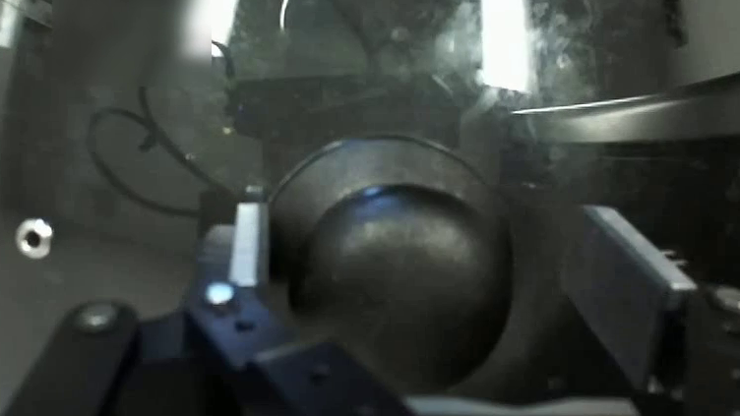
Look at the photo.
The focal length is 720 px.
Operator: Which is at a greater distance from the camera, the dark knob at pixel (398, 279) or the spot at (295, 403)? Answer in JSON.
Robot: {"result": "dark knob at pixel (398, 279)"}
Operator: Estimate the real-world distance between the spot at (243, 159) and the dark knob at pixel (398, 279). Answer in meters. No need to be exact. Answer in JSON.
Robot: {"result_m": 0.05}
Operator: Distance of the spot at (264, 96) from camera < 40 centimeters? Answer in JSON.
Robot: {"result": true}
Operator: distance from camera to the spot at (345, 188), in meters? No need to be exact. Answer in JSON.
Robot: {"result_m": 0.15}
